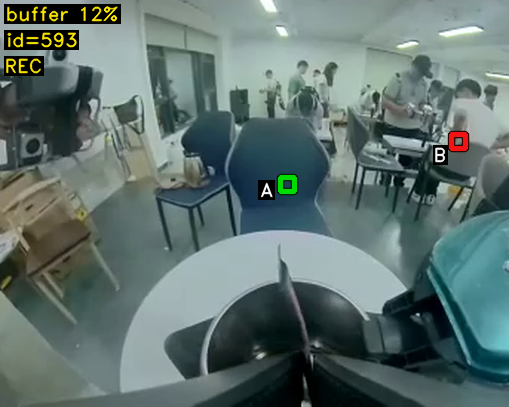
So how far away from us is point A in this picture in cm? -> 112.8
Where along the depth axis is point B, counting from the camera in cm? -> 130.7
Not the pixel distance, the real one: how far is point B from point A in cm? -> 143.3
